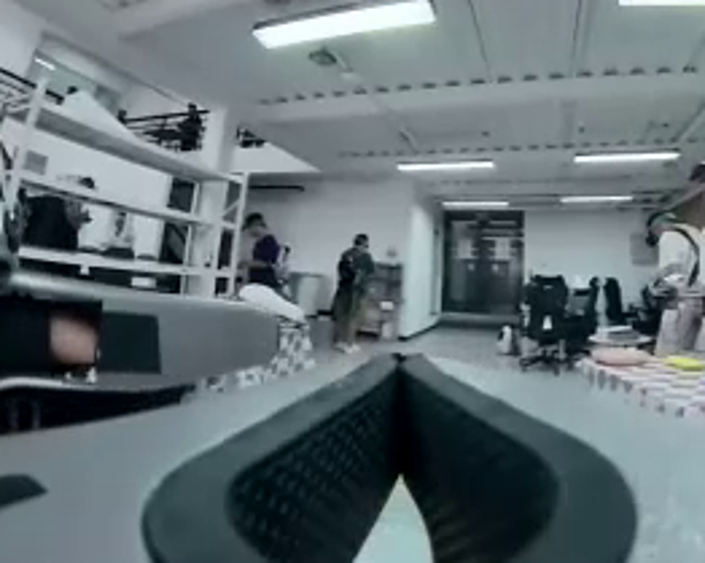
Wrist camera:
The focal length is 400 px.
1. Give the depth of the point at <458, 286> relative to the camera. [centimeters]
668.5 cm
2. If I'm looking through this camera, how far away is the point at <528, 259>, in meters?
6.026 m
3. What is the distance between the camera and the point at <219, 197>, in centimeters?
404.1 cm
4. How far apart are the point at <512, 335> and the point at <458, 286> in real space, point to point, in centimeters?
134.7 cm
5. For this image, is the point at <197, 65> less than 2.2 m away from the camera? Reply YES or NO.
NO
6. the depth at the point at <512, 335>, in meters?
5.653 m
